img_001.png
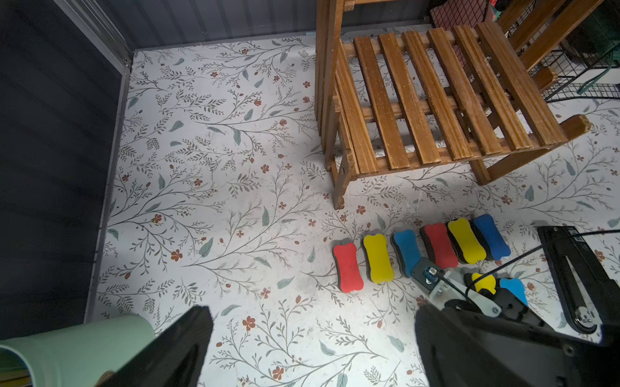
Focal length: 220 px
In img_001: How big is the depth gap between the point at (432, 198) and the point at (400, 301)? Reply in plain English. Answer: The front-to-back separation from the point at (400, 301) back to the point at (432, 198) is 5.6cm.
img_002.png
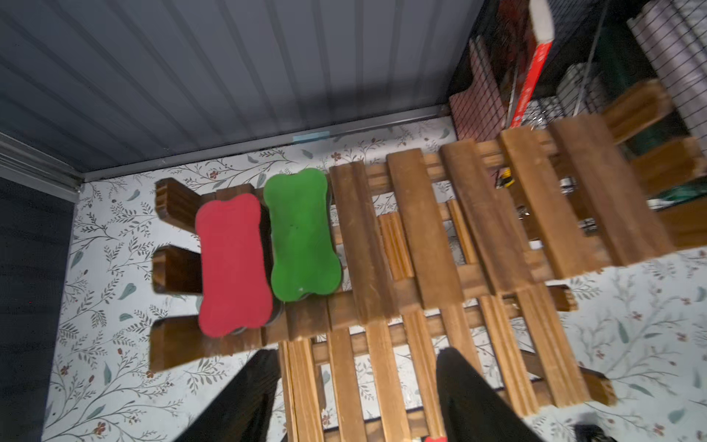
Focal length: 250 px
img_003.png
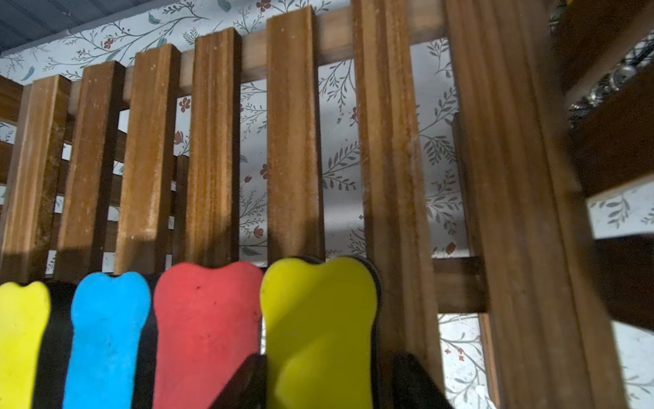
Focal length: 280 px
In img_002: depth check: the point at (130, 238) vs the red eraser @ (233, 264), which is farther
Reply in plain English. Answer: Of the point at (130, 238) and the red eraser @ (233, 264), the one with the larger depth is the point at (130, 238).
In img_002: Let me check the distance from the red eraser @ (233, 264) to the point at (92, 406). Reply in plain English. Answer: The point at (92, 406) lies at a distance from the red eraser @ (233, 264) of about 47.4cm.
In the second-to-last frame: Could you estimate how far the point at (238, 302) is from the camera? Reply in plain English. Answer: Measured from the camera, the point at (238, 302) is 12.7cm away.
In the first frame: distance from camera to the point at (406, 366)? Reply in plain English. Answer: The distance between the lens and the point at (406, 366) is 32.2cm.
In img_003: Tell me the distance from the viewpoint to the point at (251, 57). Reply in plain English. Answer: The point at (251, 57) has a depth from the camera of 14.6cm.
